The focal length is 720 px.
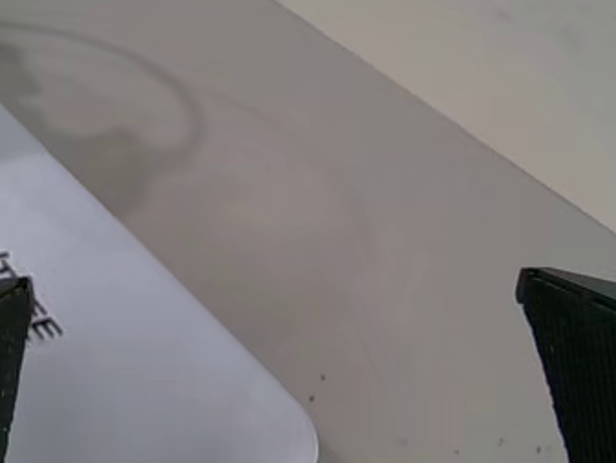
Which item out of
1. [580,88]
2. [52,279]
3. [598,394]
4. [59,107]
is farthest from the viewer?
[580,88]

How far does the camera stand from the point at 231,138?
0.319 meters

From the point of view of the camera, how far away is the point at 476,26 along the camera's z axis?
45.5cm

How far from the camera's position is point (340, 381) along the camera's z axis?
22.7 cm

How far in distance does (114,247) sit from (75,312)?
0.028 m

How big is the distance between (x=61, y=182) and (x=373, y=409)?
12.7cm

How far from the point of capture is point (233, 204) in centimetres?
28.5

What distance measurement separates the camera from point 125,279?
213 mm

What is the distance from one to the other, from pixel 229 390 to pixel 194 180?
0.393ft

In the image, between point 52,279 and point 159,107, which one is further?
point 159,107

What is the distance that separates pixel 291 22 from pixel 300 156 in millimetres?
126

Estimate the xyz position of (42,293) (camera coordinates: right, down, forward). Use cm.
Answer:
(-7.7, 1.8, 20.3)

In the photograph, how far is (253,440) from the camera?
0.185 m

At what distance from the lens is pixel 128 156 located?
0.296 metres

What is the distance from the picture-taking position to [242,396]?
7.59 inches

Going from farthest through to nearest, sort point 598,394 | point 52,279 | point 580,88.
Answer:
point 580,88
point 52,279
point 598,394

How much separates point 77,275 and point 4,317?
125mm

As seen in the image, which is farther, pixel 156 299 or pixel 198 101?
pixel 198 101

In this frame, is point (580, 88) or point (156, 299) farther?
point (580, 88)

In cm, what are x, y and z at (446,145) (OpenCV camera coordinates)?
(6.4, -4.0, 35.0)

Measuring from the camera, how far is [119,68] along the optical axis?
34.5 centimetres

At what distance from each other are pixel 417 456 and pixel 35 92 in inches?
8.97

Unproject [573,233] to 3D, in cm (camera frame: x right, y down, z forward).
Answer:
(11.1, 0.1, 31.8)
